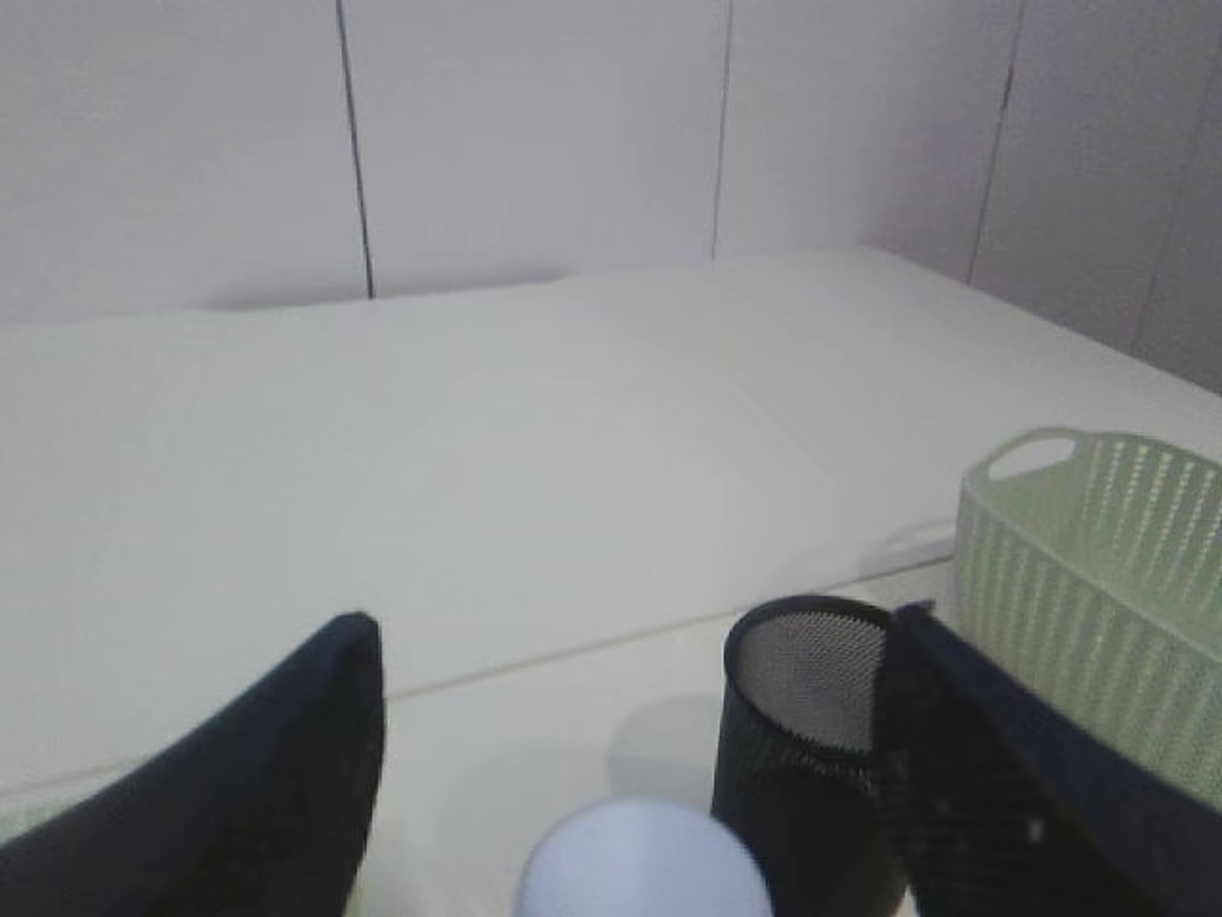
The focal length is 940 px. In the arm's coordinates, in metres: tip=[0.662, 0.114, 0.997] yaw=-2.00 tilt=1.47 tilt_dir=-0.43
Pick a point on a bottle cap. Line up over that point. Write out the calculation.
Bottle cap: pixel (638, 879)
Going straight down, the gripper lands at: (610, 888)
Gap right in the picture ≈ 0.005 m
Gap up in the picture ≈ 0.002 m
Picture right, in the arm's axes = (cos(yaw), sin(yaw)) = (cos(-2.00), sin(-2.00)) = (-0.416, -0.909)
Picture up, in the arm's axes = (-sin(yaw), cos(yaw)) = (0.909, -0.416)
Move = gap right × picture right + gap up × picture up = 0.005 × (-0.416, -0.909) + 0.002 × (0.909, -0.416) = (0.000, -0.005) m
Goal = tip + move = (0.662, 0.114) + (0.000, -0.005) = (0.662, 0.109) m
Distance to move = √(0.000² + (-0.005)²) = 0.005 m
Lined up already (within 0.02 m)? 0.005 < 0.02, so yes
